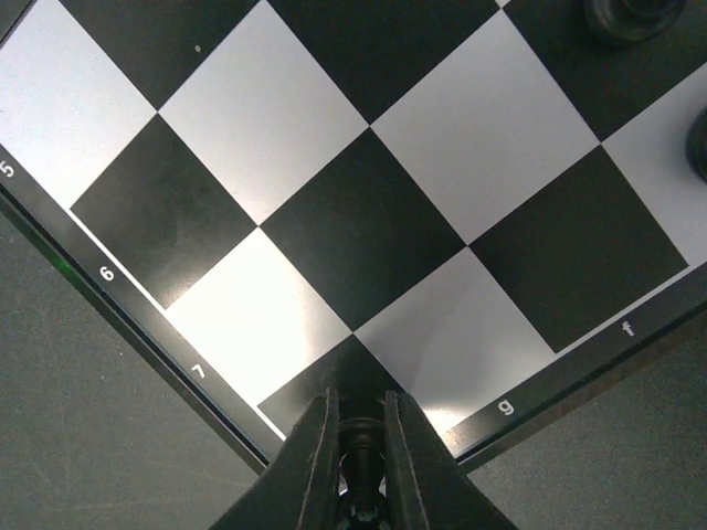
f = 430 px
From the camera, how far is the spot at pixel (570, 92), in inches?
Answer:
3.2 inches.
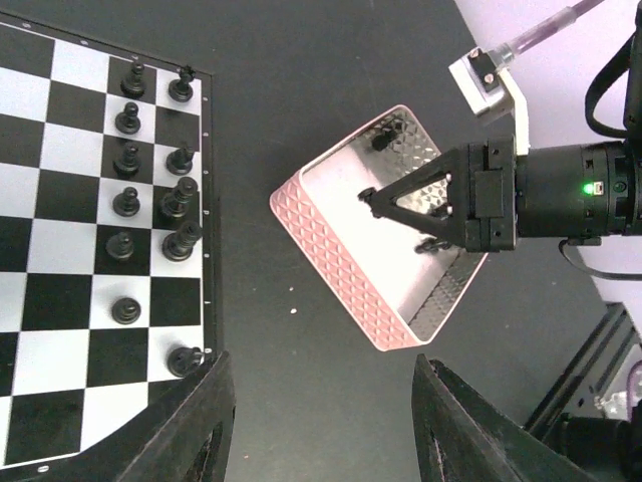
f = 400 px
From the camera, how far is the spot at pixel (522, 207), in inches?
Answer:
9.2 inches.
